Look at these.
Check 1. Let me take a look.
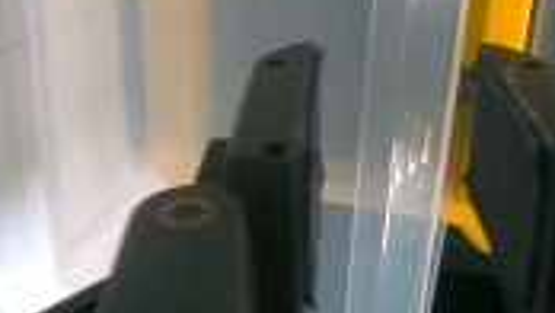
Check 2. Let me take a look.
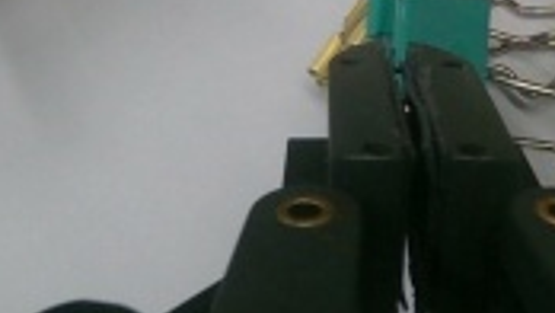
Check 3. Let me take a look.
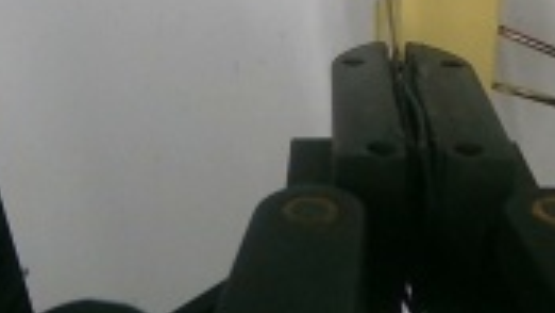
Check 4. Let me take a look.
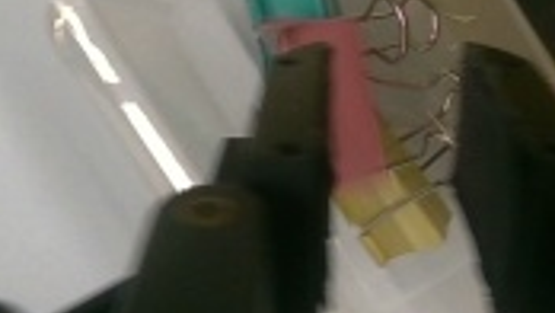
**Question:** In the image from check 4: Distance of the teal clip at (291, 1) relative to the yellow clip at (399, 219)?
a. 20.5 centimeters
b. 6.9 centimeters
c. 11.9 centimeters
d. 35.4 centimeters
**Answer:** b. 6.9 centimeters

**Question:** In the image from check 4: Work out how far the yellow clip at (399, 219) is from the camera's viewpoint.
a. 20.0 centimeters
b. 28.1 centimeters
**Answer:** a. 20.0 centimeters

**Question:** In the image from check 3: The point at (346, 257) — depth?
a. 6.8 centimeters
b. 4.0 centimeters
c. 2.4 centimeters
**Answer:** a. 6.8 centimeters

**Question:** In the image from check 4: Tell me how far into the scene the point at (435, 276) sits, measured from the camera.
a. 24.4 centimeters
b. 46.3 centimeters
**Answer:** a. 24.4 centimeters

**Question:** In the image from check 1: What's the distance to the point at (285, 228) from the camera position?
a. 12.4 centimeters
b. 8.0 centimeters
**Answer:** b. 8.0 centimeters

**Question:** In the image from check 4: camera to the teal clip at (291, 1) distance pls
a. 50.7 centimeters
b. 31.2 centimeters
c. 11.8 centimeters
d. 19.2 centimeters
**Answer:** d. 19.2 centimeters

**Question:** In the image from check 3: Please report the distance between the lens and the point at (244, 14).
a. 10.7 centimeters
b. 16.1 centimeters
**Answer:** b. 16.1 centimeters

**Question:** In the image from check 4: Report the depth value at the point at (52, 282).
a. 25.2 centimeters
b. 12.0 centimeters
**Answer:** a. 25.2 centimeters

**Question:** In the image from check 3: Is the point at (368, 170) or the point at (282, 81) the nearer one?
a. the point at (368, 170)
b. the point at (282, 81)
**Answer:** a. the point at (368, 170)

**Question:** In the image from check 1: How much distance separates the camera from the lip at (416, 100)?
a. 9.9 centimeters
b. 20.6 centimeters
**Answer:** a. 9.9 centimeters

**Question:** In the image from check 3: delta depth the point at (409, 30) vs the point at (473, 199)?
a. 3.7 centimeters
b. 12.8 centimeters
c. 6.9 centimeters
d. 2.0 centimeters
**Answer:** a. 3.7 centimeters

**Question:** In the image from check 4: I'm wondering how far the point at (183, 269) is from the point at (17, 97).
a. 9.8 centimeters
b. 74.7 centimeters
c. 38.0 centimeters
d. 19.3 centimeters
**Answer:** d. 19.3 centimeters

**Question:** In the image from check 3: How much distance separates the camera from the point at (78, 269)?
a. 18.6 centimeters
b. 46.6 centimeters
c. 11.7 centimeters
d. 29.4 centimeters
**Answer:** a. 18.6 centimeters

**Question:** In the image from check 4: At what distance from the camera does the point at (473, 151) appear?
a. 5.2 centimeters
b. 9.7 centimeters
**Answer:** b. 9.7 centimeters

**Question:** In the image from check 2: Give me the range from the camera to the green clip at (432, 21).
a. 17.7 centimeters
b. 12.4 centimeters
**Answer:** b. 12.4 centimeters

